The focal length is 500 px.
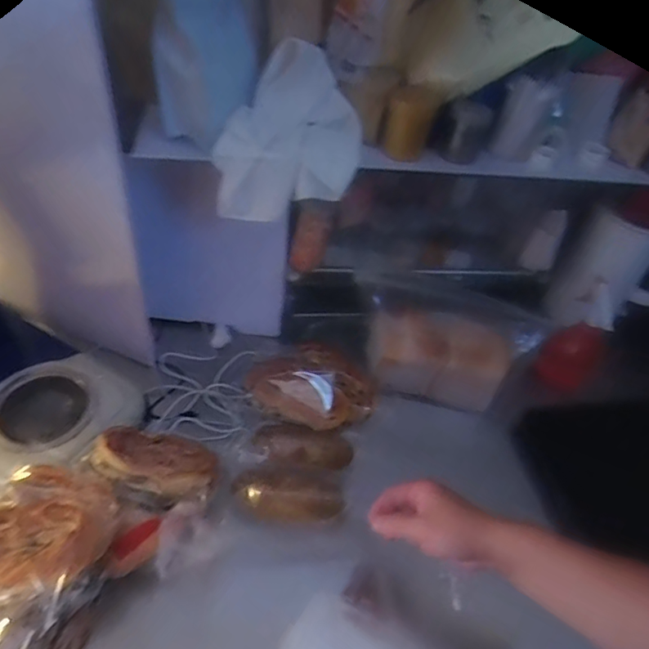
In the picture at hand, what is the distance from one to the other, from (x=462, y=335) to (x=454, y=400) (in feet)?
0.377

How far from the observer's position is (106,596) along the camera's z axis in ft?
1.901

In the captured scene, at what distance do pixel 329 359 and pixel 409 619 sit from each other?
15.26 inches

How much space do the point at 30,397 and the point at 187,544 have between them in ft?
1.145

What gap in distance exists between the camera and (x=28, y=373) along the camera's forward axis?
0.730 metres

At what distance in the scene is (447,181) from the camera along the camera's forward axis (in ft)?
2.489

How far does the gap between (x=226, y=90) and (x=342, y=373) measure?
1.452 ft

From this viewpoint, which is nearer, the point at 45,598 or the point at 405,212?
the point at 45,598

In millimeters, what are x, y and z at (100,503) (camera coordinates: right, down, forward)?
(-264, 212, 585)

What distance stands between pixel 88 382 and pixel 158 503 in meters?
0.236

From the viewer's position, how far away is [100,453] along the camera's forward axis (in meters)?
0.631

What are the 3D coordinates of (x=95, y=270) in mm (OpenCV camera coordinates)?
(-346, -82, 749)

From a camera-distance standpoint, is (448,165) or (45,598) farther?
(448,165)

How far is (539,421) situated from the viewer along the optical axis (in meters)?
0.817

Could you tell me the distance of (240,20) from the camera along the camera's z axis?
59.7 cm

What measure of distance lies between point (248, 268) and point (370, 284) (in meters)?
0.207

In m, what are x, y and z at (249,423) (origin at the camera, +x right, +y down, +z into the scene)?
(-0.116, 0.154, 0.771)

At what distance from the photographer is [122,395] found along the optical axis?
73.3 cm

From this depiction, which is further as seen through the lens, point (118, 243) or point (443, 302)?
point (443, 302)

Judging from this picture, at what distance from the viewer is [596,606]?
44.9cm

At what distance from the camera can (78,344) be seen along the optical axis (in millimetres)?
846

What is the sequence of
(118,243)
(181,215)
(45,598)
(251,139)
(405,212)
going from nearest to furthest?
(45,598) < (251,139) < (118,243) < (181,215) < (405,212)

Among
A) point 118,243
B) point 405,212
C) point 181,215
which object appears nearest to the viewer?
point 118,243
